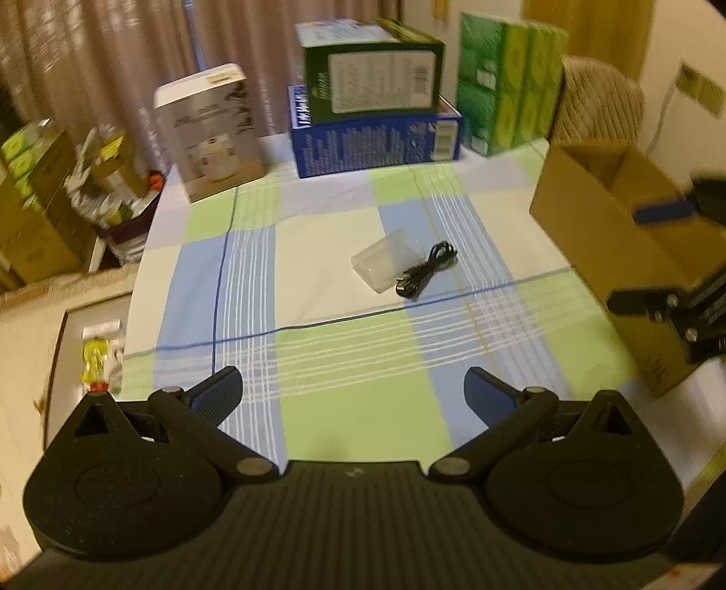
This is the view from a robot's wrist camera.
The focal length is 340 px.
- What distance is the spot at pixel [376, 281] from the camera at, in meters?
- Around 0.396 m
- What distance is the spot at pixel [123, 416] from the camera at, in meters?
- Around 0.068 m
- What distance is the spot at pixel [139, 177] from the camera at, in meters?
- Around 0.869 m
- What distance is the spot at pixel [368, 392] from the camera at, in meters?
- Around 0.314 m
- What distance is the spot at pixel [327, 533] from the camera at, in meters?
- Around 0.044 m
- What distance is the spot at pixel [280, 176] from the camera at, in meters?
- Around 0.533 m
